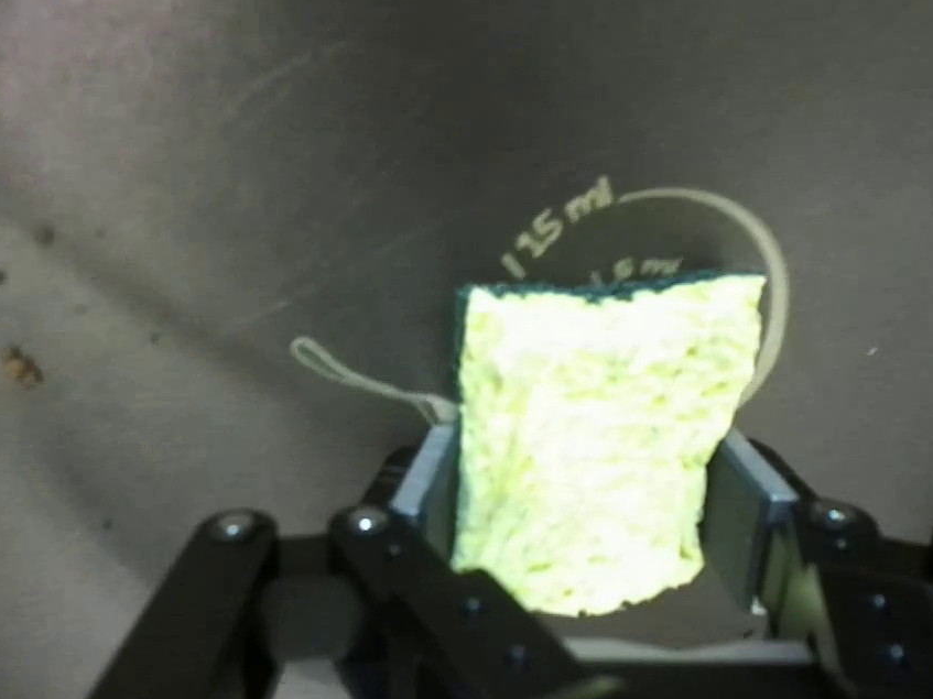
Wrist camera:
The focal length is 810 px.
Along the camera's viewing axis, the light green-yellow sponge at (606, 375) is 13.7cm out.
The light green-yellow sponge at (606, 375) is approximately 4.8cm in width.
